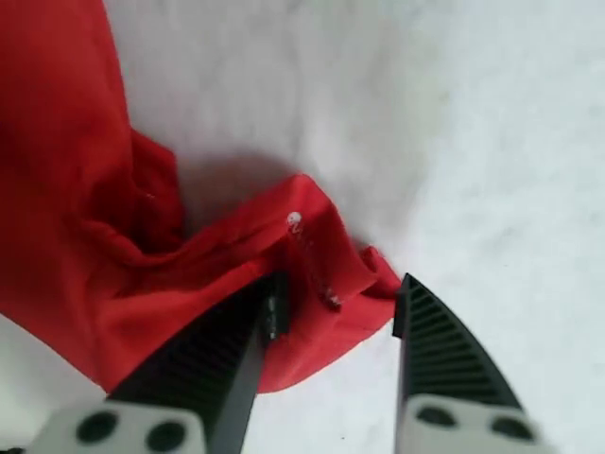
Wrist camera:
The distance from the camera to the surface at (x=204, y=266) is thirteen centimetres.
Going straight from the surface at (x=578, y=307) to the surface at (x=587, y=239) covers three centimetres.
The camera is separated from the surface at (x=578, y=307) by fourteen centimetres.
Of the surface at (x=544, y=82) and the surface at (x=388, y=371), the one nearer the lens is the surface at (x=544, y=82).
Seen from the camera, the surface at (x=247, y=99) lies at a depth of twelve centimetres.
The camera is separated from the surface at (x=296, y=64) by eleven centimetres.
